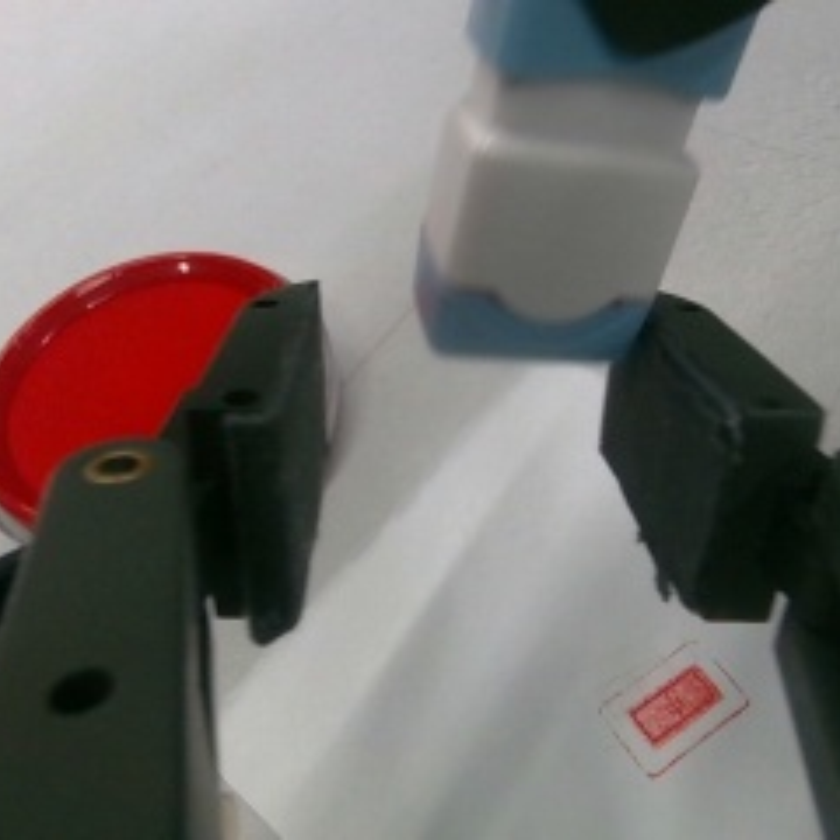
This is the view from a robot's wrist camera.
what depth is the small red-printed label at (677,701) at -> 5.0 in
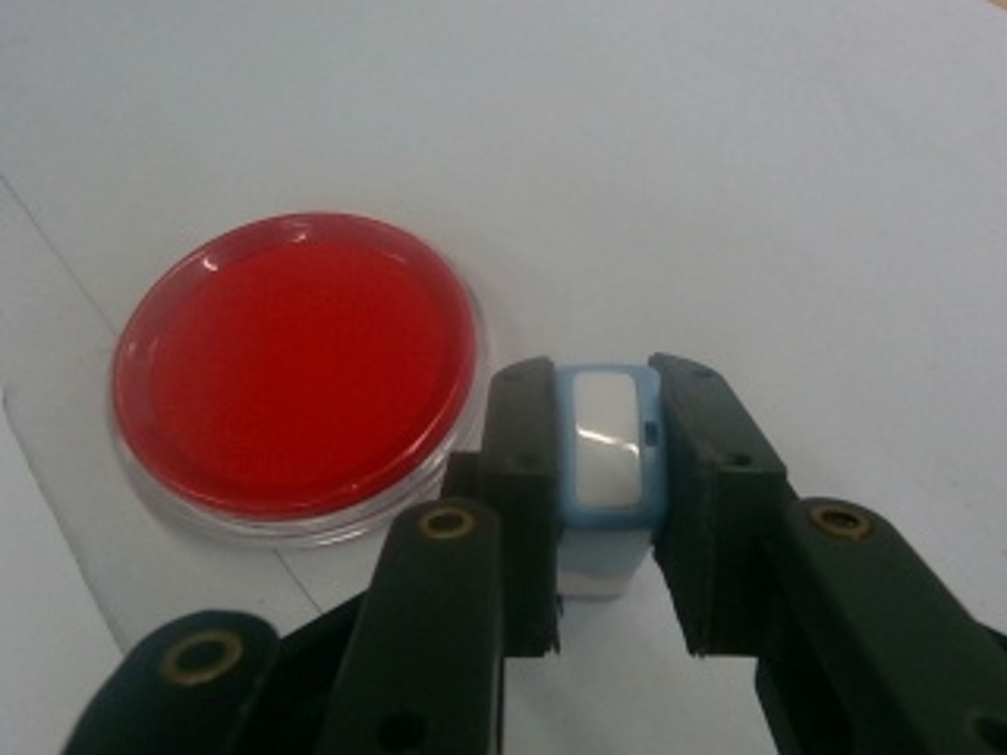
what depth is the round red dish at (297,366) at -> 5.7 in
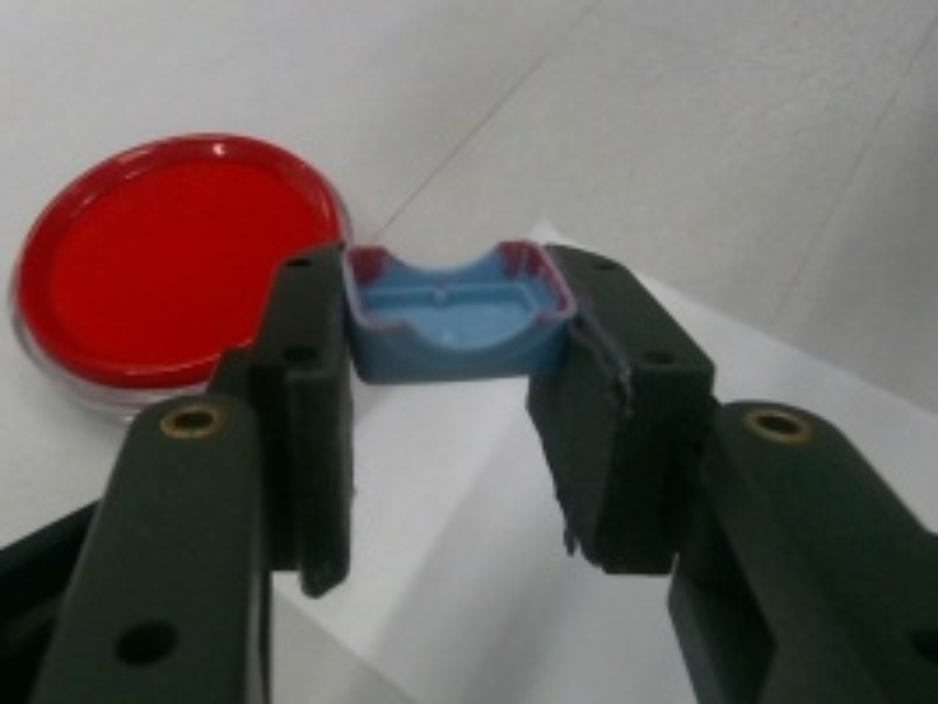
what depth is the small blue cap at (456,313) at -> 3.1 in
